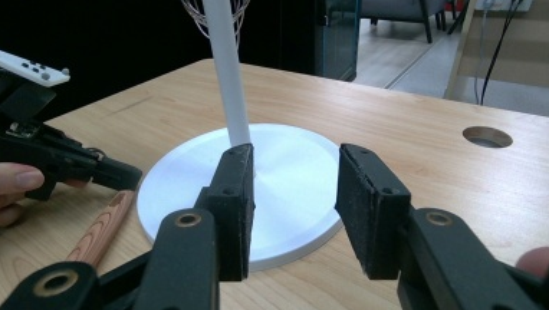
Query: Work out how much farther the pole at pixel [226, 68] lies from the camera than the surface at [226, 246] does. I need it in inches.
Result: 6.8
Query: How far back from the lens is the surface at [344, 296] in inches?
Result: 8.2
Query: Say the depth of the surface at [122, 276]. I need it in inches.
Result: 2.5
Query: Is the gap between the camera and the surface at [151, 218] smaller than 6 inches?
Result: no
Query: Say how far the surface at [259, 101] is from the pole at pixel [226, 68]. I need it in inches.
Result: 9.2
